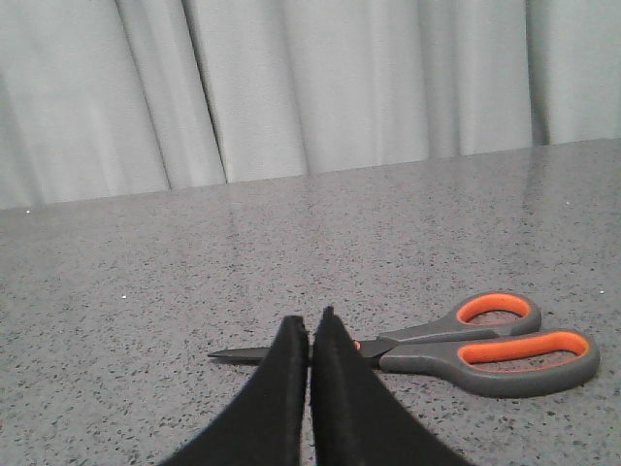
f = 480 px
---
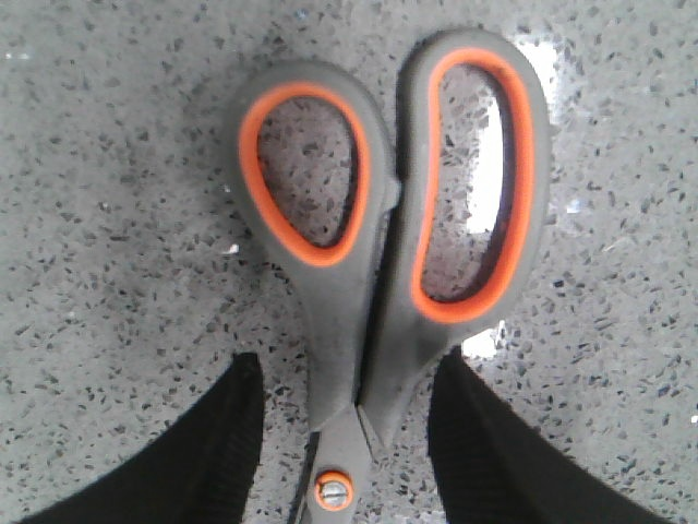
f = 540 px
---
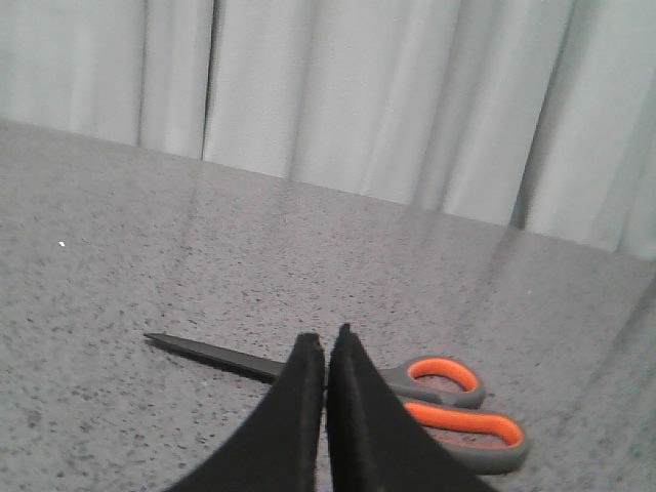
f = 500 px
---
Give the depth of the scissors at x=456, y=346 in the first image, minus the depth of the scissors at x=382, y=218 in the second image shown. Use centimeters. 11.6 cm
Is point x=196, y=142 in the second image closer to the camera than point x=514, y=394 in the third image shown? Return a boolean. true
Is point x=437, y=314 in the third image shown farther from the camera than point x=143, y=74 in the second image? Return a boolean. true
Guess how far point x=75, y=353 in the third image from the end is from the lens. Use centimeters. 29.5 cm
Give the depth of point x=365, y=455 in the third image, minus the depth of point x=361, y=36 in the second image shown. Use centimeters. -6.2 cm
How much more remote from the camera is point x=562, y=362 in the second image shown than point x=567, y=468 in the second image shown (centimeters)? 6.9 cm
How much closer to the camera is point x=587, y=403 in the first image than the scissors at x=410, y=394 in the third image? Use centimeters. 4.9 cm
